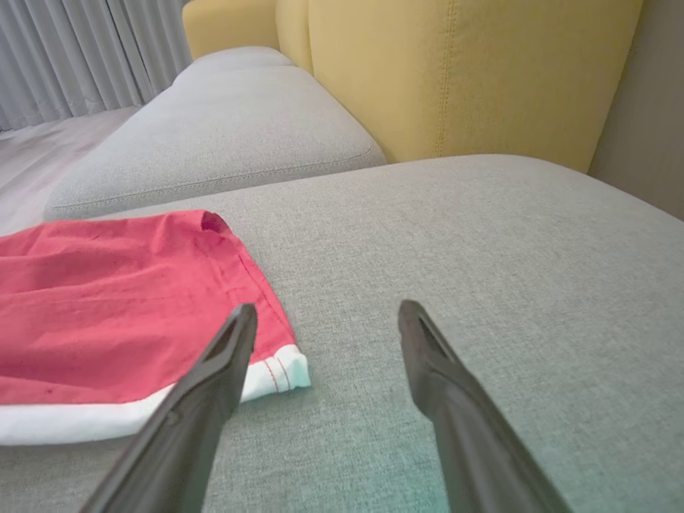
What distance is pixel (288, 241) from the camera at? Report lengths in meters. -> 0.266 m
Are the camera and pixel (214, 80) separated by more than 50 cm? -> Yes
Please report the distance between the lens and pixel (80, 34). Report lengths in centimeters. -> 276.9 cm
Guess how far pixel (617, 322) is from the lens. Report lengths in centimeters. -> 18.6 cm
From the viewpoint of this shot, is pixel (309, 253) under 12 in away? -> Yes
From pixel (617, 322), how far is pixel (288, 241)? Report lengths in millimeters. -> 207 mm
